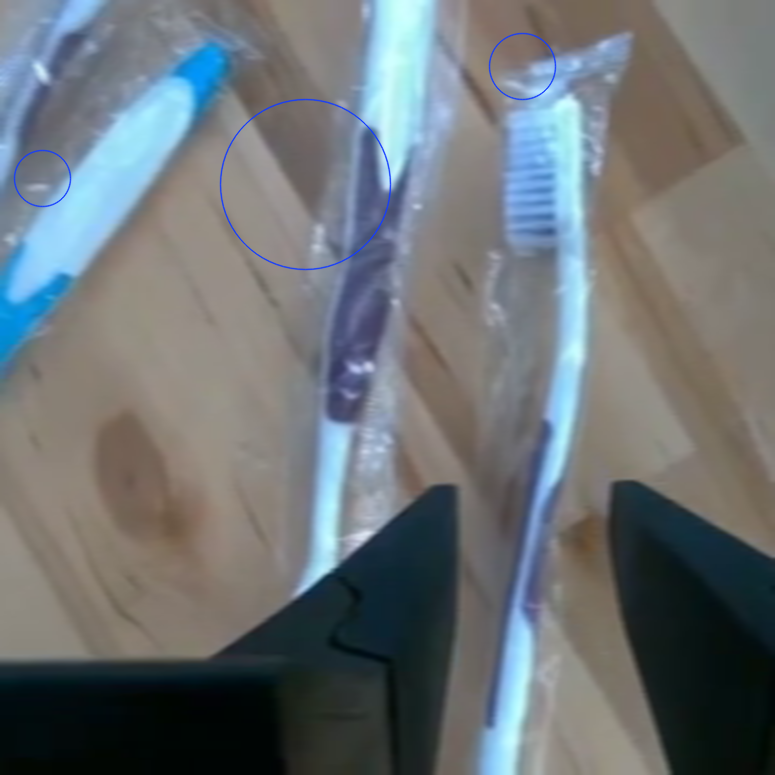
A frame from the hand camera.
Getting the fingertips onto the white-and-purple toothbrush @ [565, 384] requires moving 7 mm right, 8 mm up and 34 mm forward.
